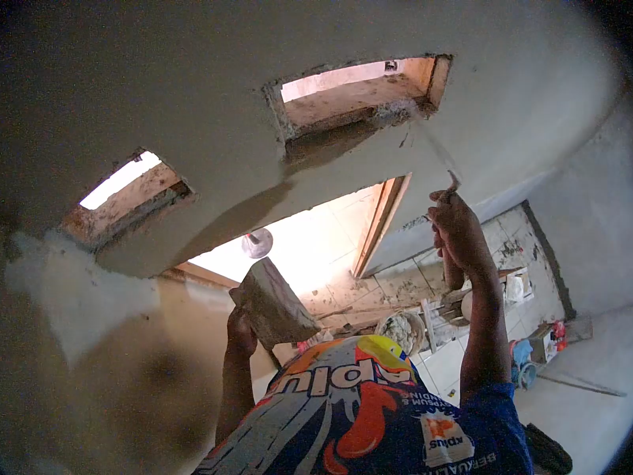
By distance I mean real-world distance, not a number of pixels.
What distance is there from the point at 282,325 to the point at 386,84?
1.869 feet

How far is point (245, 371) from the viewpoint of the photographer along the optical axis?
435 millimetres

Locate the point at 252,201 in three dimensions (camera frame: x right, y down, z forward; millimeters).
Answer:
(-132, -76, 490)

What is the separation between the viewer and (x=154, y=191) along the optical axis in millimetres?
393

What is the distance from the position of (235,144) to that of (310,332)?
0.420m

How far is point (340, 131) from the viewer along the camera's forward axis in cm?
42.6

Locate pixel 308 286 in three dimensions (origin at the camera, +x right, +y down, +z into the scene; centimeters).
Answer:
(-8.1, 49.0, 240.5)

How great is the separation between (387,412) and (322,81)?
1.992 meters

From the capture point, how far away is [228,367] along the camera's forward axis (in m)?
0.424

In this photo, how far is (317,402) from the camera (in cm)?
24.3

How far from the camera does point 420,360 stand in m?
1.904

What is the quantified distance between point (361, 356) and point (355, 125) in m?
0.410

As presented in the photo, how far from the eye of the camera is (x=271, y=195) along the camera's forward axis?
50.1cm

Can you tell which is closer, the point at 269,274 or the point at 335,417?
the point at 335,417

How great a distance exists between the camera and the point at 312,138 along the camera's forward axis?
421 millimetres

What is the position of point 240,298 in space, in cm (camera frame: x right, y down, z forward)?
(-16.8, 13.4, 50.9)

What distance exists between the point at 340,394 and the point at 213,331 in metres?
0.734

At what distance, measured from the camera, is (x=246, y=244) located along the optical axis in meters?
2.437

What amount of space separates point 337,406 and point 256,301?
0.331 metres
